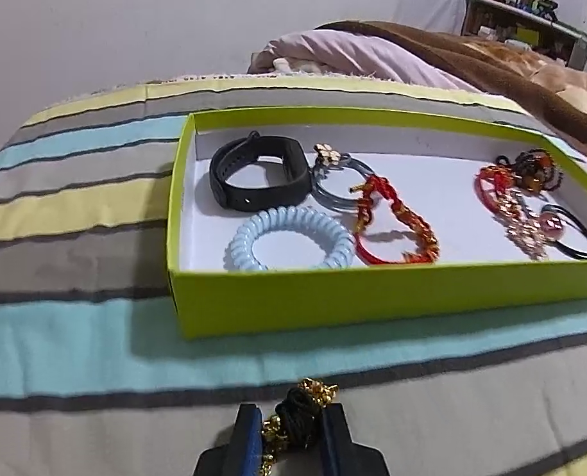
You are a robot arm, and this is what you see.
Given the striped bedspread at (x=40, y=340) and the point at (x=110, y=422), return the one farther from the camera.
The striped bedspread at (x=40, y=340).
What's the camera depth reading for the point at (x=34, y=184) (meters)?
0.23m.
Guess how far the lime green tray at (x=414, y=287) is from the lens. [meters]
0.14m.
